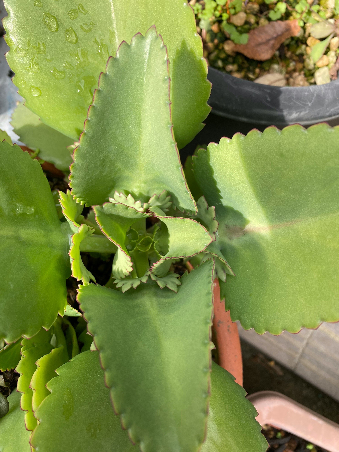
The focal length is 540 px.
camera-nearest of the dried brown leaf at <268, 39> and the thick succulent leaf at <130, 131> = The thick succulent leaf.
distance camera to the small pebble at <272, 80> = 50.3 centimetres.
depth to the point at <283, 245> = 33.0 centimetres.
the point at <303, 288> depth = 32.2 centimetres.
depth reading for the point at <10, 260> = 31.3 centimetres.
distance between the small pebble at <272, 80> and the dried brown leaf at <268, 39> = 3.8 centimetres.
